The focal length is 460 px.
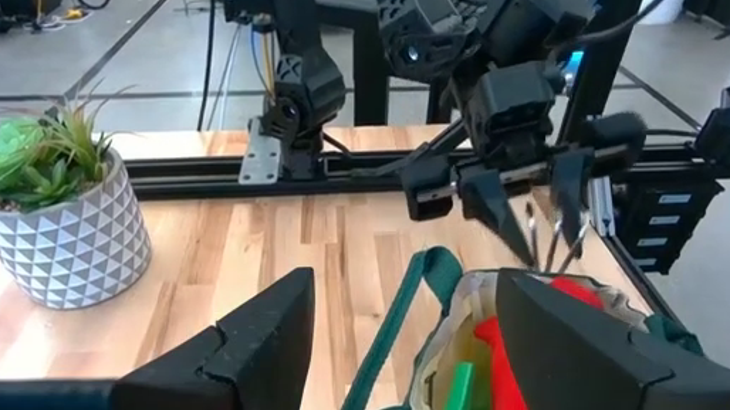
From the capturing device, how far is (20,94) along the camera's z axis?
274.2 centimetres

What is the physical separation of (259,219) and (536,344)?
0.516 meters

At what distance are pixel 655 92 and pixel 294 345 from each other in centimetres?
331.1

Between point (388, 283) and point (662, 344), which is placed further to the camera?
point (388, 283)

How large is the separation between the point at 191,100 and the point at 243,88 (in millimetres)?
315

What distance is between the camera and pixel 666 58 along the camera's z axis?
3.235 meters

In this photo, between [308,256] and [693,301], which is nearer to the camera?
[308,256]

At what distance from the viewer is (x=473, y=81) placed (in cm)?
39.9

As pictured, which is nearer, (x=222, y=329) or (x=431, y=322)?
(x=222, y=329)

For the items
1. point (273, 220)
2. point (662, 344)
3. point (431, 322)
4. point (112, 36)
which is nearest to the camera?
point (662, 344)

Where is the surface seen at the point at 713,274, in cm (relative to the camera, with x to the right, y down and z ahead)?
(123.6, 24.7, 161.0)

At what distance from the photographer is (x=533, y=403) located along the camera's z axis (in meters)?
0.088

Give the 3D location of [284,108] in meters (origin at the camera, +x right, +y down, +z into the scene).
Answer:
(-0.095, -0.113, 0.542)

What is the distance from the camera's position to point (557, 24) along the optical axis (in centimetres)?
34.5

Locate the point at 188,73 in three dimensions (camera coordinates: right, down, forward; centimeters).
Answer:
(-115.9, -86.4, 300.4)

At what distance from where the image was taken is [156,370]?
0.060m

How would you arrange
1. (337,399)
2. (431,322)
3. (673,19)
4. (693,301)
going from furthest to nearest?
(673,19) > (693,301) > (431,322) > (337,399)

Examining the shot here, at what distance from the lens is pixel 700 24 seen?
12.642 feet

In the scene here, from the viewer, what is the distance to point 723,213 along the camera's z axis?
1.887 meters

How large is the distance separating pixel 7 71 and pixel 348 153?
11.105 ft

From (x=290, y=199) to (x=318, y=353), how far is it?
0.241 m

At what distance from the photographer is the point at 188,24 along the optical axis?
375.1 cm
